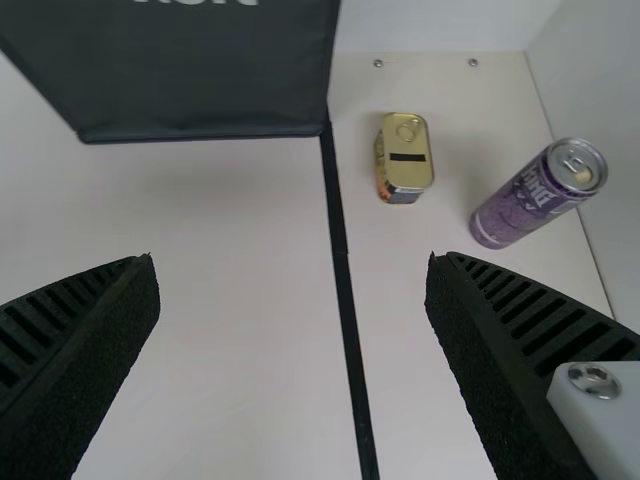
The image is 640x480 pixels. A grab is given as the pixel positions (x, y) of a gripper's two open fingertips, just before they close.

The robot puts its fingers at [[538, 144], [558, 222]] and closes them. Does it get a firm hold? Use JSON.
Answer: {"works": true}

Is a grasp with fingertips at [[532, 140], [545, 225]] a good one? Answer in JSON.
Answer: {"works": true}

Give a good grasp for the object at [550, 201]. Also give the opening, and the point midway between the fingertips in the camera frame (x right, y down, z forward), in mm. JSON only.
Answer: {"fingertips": [[525, 150], [585, 214]], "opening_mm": 79, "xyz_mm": [217, -54, 362]}

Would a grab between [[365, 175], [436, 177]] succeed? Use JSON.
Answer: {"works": true}

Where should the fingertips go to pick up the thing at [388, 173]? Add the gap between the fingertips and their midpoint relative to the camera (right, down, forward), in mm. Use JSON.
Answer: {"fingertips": [[362, 152], [433, 153]], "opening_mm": 90, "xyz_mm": [95, -106, 482]}

